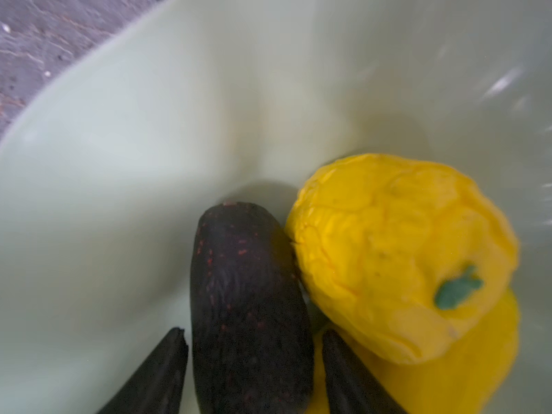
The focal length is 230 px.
What is the distance between the camera and the spot at [406, 275]? (Unit: cm) Round it.
7 cm.
Tell me how far into the scene the round bumpy yellow fruit at [396, 251] sits, measured from the camera. (Unit: cm) Round it. (Use "none" if it's out of view.)
7 cm.
Locate the avocado and estimate the distance from the camera (cm). (Use "none" if it's out of view.)
[249, 286], 8 cm
